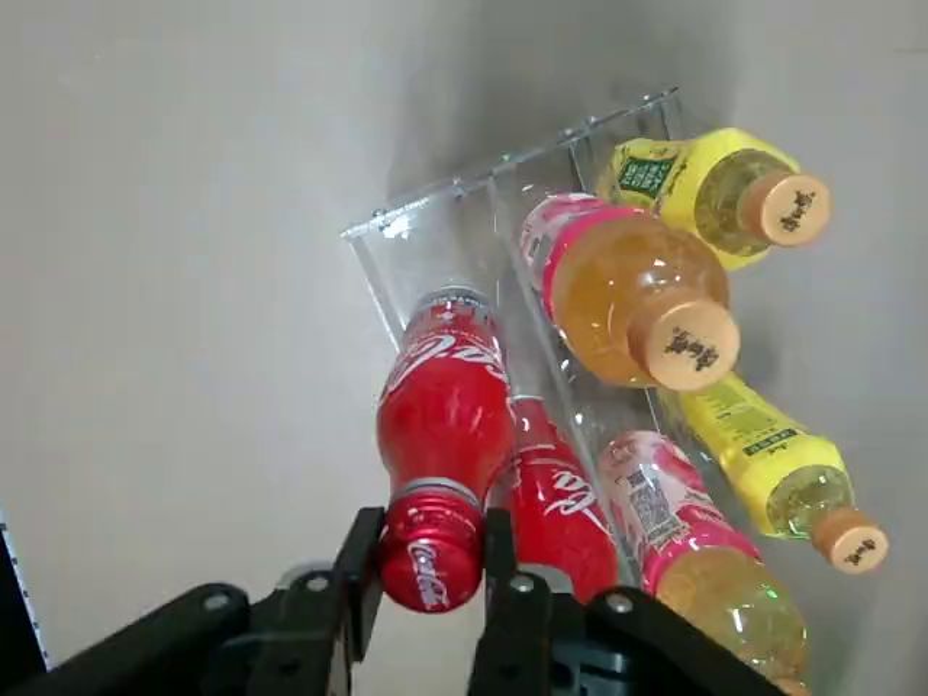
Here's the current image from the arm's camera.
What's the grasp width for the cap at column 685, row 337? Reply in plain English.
That'd be about 33 mm.

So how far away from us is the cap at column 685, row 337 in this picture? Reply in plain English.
Somewhere near 165 mm.

